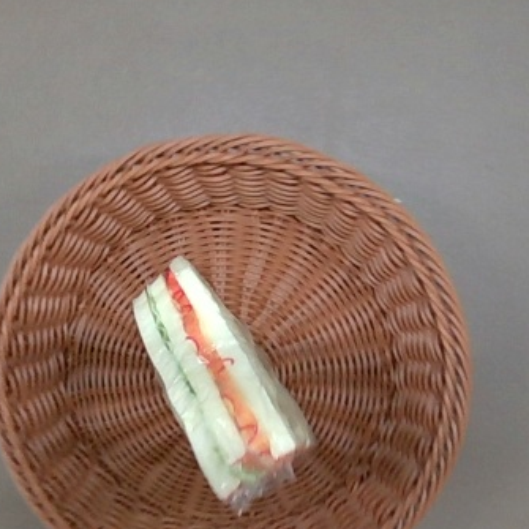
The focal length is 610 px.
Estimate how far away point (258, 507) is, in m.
0.424
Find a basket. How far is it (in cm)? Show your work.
Position in the image: (387, 351)
Opposite edges: (36, 509), (421, 230)
Size in the image = √((421 − 36)² + (509 − 230)²) = 475 px
Actual size ≈ 29.3 cm
Depth = focal length × actual size / size in the image = 610 × 29.3 / 475 = 37.6 cm
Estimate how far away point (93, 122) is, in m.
0.402
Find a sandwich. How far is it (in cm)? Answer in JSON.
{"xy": [217, 384], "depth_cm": 32.4}
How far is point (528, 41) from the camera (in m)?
0.382
